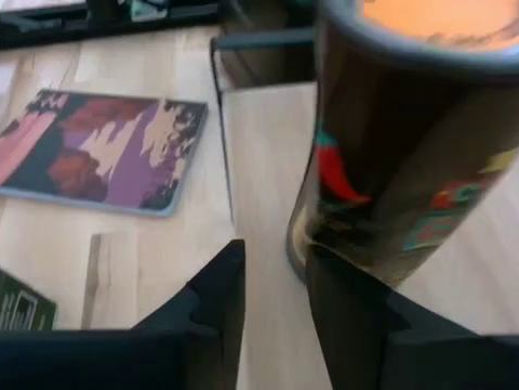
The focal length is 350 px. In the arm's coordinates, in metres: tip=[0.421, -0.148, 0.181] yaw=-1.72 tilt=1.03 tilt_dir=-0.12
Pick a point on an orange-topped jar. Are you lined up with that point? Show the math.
Orange-topped jar: at (416, 129)
Where the gripper would land if lowered vertically: (276, 298)
Gap right in the image ≈ 0.021 m
Gap up in the image ≈ -0.006 m (measured in the arm's xy plane; from this camera angle, the point appears above the landing spot)
Image right, in the arm's axes = (cos(yaw), sin(yaw)) = (cos(-1.72), sin(-1.72)) = (-0.149, -0.989)
Image up, in the arm's axes = (-sin(yaw), cos(yaw)) = (0.989, -0.149)
Move = gap right × image right + gap up × image up = 0.021 × (-0.149, -0.989) + (-0.006) × (0.989, -0.149) = (-0.009, -0.020) m
Goal = tip + move = (0.421, -0.148) + (-0.009, -0.020) = (0.412, -0.168) m
Distance to move = √((-0.009)² + (-0.020)²) = 0.022 m
Lined up (within 0.02 m)? 0.022 ≥ 0.02, so no
